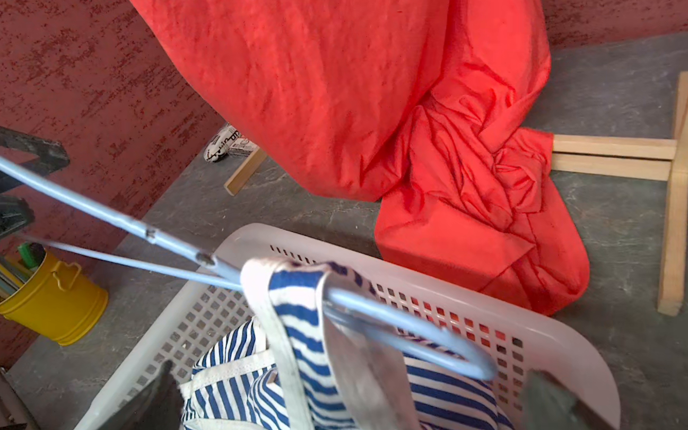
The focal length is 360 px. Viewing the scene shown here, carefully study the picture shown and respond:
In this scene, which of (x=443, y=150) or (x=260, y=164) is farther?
(x=260, y=164)

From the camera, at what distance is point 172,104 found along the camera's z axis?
806mm

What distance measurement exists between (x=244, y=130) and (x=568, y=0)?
0.49 metres

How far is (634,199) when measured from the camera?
13.64 inches

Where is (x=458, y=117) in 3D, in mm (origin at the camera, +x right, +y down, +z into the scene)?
(135, -108, 414)

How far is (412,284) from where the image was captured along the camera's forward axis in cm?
27.0

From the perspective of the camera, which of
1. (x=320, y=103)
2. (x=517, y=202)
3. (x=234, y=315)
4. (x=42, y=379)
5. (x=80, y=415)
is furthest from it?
(x=42, y=379)

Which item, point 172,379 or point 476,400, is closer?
point 172,379

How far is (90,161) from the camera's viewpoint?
694 millimetres

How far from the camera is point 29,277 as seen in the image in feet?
1.79

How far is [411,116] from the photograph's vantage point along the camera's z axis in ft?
1.42

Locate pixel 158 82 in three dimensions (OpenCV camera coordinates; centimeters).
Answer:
(-41.0, -27.5, 77.6)

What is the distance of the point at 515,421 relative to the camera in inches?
10.80

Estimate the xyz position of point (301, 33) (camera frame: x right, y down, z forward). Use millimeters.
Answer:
(-35, -139, 285)

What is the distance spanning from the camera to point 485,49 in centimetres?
39.1

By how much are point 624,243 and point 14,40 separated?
89.6 cm

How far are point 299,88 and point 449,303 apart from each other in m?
0.20

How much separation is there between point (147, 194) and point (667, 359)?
86.0 centimetres

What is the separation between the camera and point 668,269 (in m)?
0.28

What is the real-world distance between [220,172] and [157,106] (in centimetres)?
22.3

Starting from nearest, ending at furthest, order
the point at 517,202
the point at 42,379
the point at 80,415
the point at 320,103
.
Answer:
the point at 320,103
the point at 517,202
the point at 80,415
the point at 42,379

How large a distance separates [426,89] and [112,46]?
25.54 inches

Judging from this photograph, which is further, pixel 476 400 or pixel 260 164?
pixel 260 164
